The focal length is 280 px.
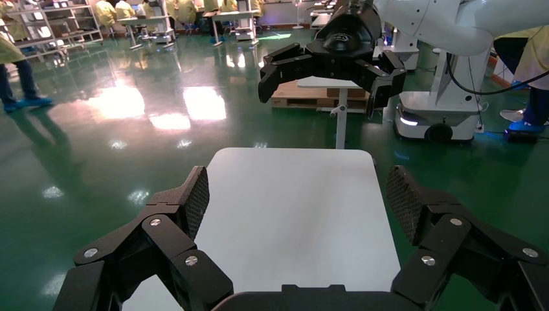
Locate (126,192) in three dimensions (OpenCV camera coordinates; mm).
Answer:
(-983, 224, 1853)

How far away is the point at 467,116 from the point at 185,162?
2.00 metres

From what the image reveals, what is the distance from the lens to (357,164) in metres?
0.93

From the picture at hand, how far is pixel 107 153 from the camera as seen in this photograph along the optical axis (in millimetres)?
2233

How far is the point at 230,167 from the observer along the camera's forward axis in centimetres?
90.7

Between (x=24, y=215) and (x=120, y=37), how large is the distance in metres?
4.93

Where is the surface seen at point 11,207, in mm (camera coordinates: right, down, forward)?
(-1651, 302, 1752)

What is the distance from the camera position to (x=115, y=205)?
176.5cm

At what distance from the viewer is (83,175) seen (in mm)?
2002

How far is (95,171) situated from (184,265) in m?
2.35

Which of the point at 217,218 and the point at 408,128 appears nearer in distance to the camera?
the point at 217,218

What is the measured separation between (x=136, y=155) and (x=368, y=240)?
2.03 meters

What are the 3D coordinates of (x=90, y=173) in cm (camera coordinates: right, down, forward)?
(-133.6, 10.9, 202.0)

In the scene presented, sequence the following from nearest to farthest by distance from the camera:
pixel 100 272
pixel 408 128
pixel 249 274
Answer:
1. pixel 100 272
2. pixel 249 274
3. pixel 408 128

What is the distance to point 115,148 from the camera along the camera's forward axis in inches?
90.61

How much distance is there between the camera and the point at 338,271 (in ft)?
2.01

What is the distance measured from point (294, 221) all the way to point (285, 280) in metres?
0.16

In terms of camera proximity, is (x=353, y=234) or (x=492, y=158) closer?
(x=353, y=234)

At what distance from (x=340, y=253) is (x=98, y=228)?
60.01 inches

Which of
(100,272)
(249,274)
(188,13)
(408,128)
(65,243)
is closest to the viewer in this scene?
(100,272)

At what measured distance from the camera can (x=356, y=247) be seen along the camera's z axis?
2.172 feet

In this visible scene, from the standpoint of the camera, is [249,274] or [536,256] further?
[249,274]

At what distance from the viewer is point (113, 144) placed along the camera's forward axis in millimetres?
2338
